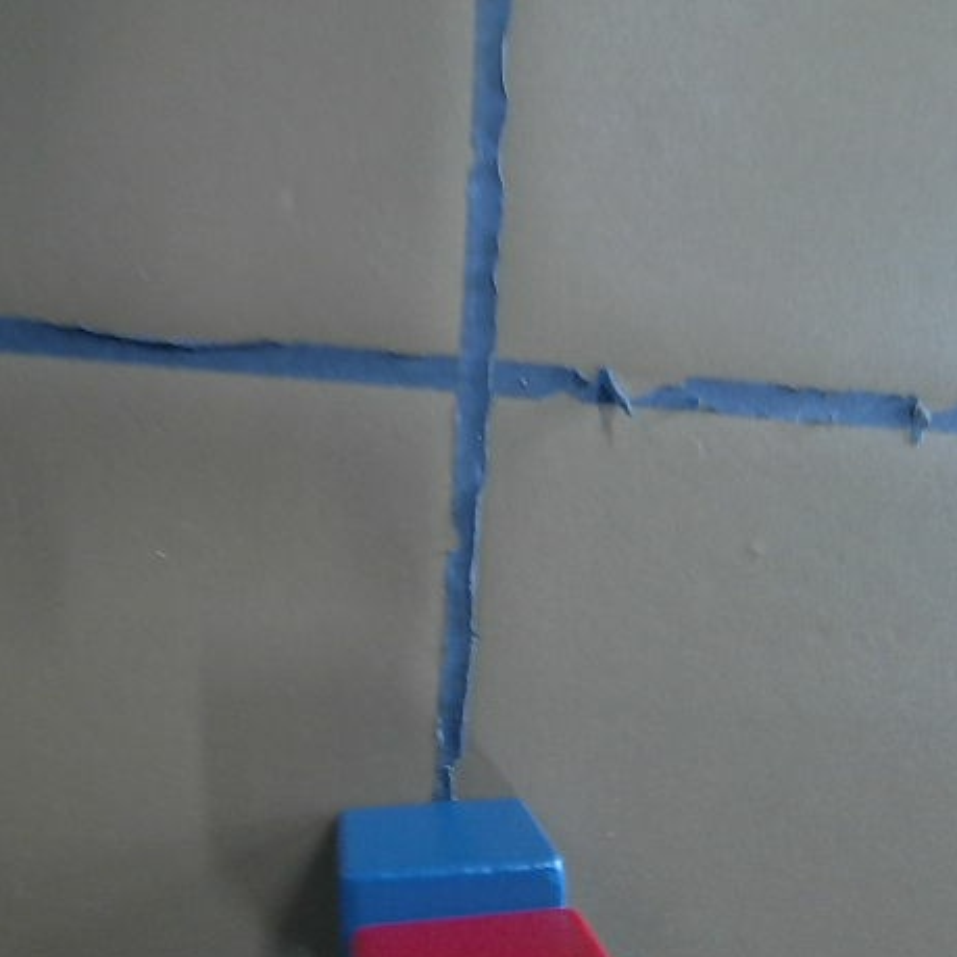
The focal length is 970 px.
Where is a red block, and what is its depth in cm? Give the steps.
Location: (534, 935)
Endpoints: (355, 937), (595, 937)
Size in the image = 595 − 355 = 240 px
Real size ≈ 4.9 cm
Distance from the camera = focal length × real size ÷ size in the image = 970 × 4.9 ÷ 240 = 19.8 cm
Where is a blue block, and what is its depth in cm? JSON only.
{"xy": [432, 860], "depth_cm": 21.6}
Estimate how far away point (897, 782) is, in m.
0.271
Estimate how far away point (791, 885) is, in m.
0.267
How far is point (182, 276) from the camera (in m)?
0.263
